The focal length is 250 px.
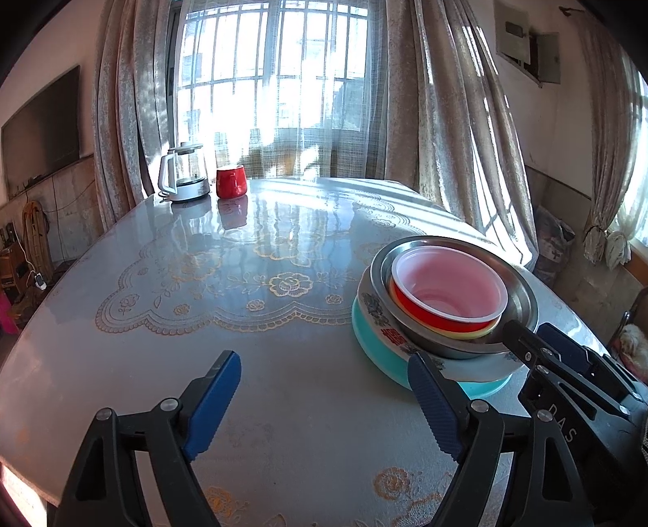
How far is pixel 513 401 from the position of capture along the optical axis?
170 millimetres

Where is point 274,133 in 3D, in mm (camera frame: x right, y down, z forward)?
(-229, -620, 1064)

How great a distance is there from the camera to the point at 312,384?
0.657 feet

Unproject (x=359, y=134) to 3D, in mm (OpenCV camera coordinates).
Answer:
(174, -637, 1120)

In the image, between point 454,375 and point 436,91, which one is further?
point 436,91

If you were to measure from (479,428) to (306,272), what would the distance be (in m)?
0.31

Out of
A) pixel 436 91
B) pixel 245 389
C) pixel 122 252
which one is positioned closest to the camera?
pixel 245 389

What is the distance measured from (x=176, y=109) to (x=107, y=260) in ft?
2.95

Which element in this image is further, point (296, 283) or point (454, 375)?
point (296, 283)

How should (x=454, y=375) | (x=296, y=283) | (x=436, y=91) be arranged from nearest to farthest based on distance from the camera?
(x=454, y=375)
(x=296, y=283)
(x=436, y=91)

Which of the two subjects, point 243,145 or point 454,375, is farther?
point 243,145

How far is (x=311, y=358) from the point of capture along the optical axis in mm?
225

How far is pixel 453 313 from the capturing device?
24.0cm

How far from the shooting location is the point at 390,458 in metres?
0.14

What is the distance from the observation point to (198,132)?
0.98 metres

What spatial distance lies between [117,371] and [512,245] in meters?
1.60

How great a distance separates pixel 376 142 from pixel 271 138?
0.50 meters

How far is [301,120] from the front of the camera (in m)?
1.04

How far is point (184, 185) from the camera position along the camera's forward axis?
2.045 feet

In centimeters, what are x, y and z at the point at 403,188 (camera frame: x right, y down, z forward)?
(29.6, -28.4, 88.4)

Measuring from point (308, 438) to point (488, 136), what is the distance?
1354 millimetres

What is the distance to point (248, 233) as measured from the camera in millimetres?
462

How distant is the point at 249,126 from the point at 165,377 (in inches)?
46.17
